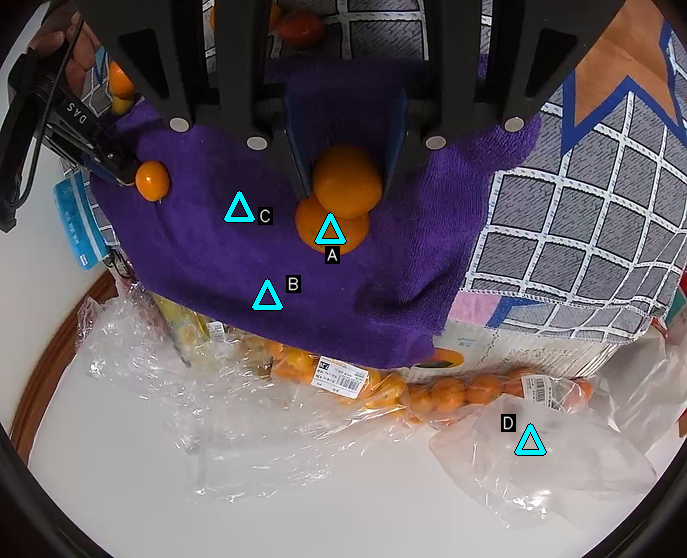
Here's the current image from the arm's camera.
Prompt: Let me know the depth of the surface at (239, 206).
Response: 186 millimeters

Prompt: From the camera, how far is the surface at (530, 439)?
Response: 126 millimeters

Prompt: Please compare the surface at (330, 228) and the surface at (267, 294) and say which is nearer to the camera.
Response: the surface at (330, 228)

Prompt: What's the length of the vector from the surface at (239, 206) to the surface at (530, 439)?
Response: 285 millimeters

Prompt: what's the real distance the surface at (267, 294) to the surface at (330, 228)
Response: 133 millimeters

